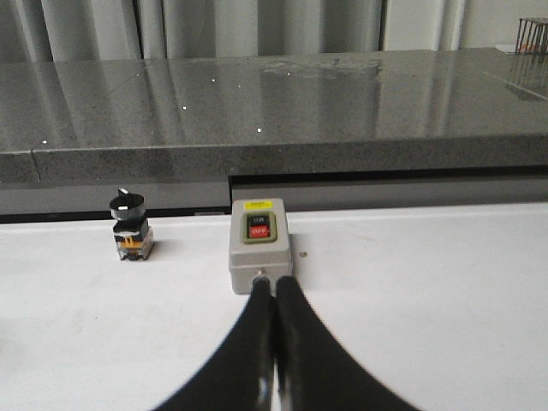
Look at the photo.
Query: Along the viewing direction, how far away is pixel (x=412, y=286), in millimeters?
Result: 409 mm
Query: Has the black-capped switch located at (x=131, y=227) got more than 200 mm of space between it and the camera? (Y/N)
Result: Y
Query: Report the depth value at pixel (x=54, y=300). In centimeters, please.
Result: 40.2 cm
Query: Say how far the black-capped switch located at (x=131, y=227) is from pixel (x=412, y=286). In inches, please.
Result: 11.3 in
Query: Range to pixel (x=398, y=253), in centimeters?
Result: 45.9 cm
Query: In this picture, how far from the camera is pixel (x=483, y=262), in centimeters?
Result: 44.1 cm
